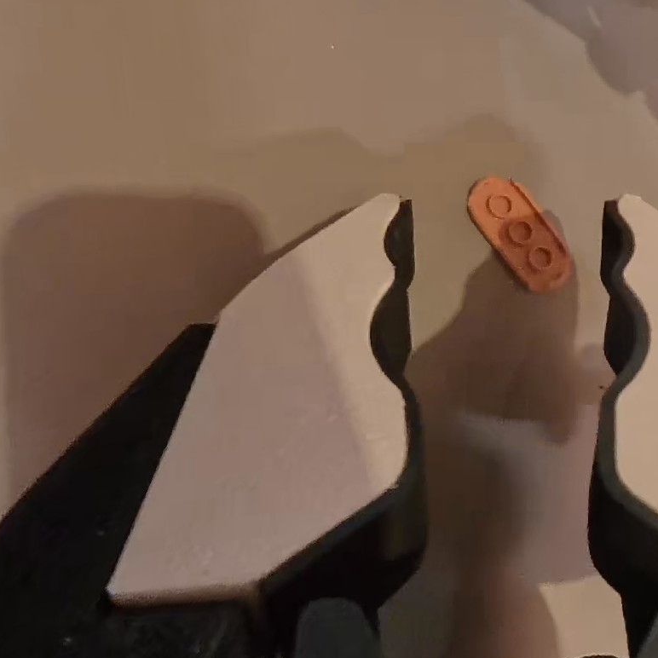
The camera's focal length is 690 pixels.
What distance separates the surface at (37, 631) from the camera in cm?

7.0 cm.

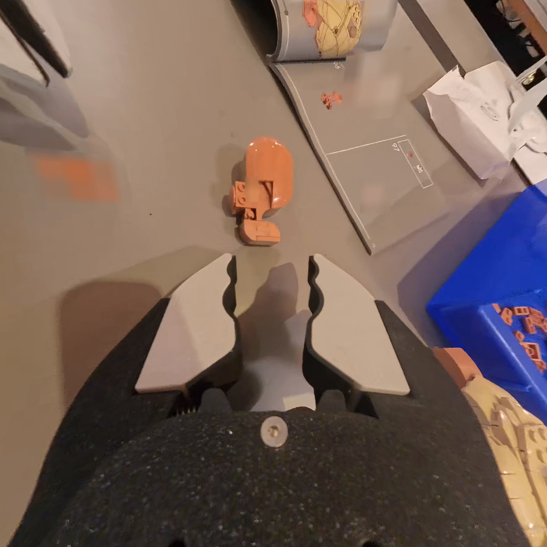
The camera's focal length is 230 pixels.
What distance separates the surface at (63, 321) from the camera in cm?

11.7 cm.

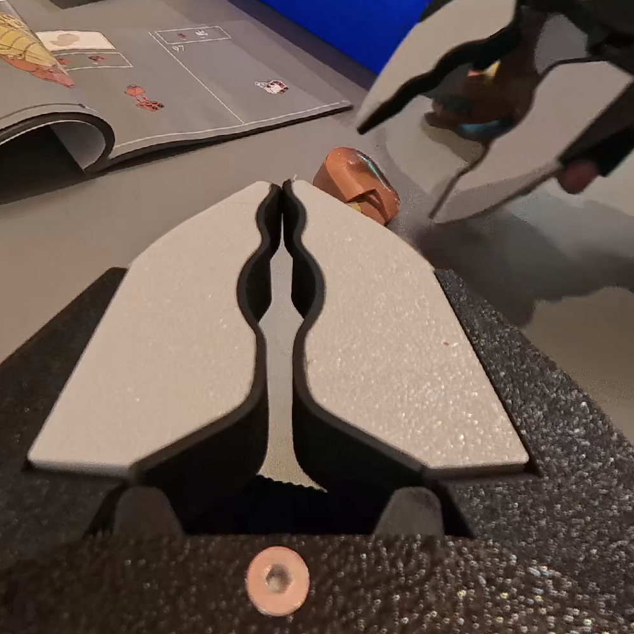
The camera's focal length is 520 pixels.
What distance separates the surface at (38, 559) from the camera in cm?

5.4 cm.

